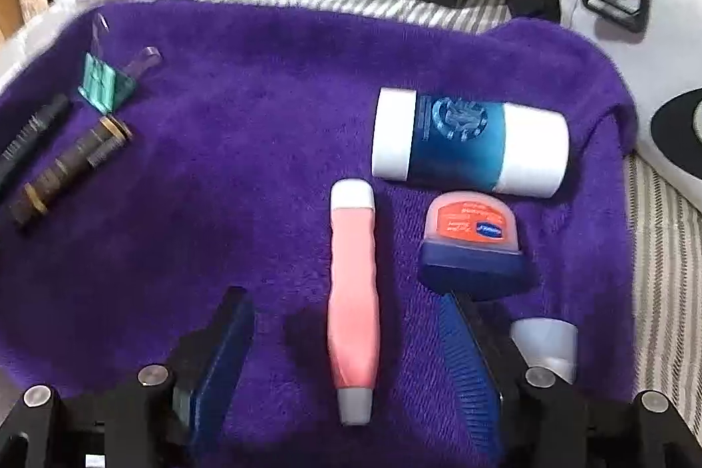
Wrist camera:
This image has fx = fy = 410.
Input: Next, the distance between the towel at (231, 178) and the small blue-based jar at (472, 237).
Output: 10.4 centimetres
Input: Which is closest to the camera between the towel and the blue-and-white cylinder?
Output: The blue-and-white cylinder
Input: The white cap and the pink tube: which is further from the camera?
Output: The pink tube
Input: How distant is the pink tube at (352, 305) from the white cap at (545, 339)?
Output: 6.1 centimetres
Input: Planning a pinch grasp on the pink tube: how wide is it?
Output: 1.6 centimetres
